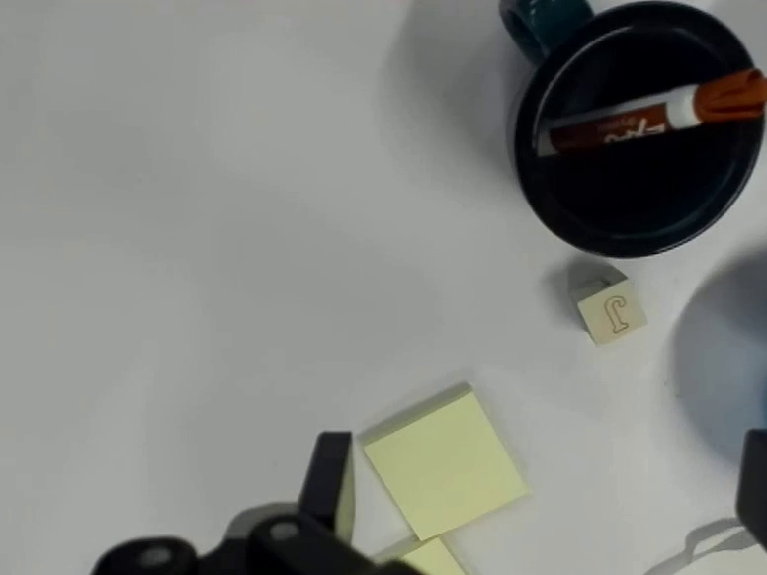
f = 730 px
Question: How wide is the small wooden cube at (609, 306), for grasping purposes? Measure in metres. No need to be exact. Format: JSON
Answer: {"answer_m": 0.03}

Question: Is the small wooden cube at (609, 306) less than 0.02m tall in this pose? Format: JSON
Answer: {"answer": false}

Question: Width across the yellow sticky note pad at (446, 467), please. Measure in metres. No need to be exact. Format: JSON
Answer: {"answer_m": 0.08}

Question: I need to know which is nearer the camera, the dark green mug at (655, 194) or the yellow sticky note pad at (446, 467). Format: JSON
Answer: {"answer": "dark green mug"}

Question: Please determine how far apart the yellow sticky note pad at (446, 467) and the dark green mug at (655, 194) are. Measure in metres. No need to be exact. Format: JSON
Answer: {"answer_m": 0.20}

